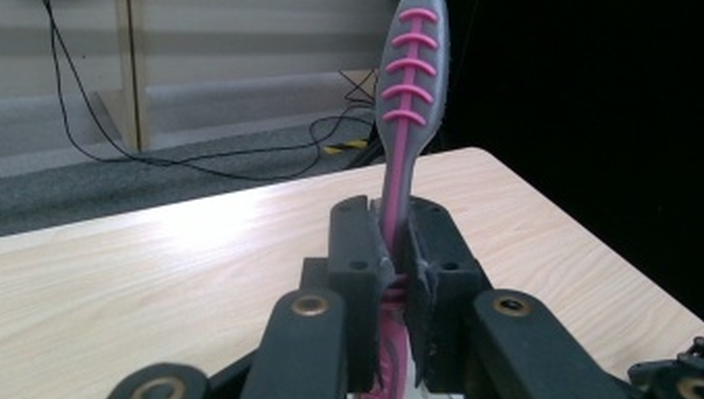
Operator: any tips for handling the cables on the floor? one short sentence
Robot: Gather and secure the loose cables so nothing snags on them.
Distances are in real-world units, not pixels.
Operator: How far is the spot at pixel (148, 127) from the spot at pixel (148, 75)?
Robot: Measured point to point, the spot at pixel (148, 127) and the spot at pixel (148, 75) are 19.9 cm apart.
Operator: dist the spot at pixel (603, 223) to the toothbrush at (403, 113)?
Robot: The 3D distance between the spot at pixel (603, 223) and the toothbrush at (403, 113) comes to 129.3 cm.
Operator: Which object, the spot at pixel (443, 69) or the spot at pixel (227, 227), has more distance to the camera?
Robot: Between the spot at pixel (227, 227) and the spot at pixel (443, 69), the one that lies farther from the camera is the spot at pixel (227, 227).
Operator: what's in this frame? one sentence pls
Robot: A dark gripper holds a pink and grey toothbrush-like handle upright over a light wood table, with black cables on the carpet behind.
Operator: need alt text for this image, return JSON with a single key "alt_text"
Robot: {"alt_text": "Black gripper jaws clamping a slim pink and grey ribbed handle above a pale wooden tabletop"}
